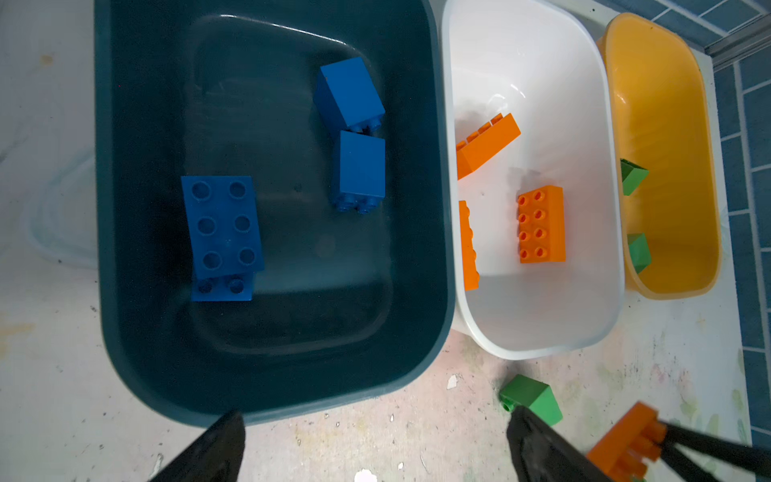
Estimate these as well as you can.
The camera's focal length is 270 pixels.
If the small blue lego at (360,151) had been mistakenly moved to exactly where the small blue block at (221,208) is, which way would it need to go back in the image, left or right?
right

If the small blue block at (221,208) were slid straight toward the small blue lego at (360,151), would it move left or right across the image?
right

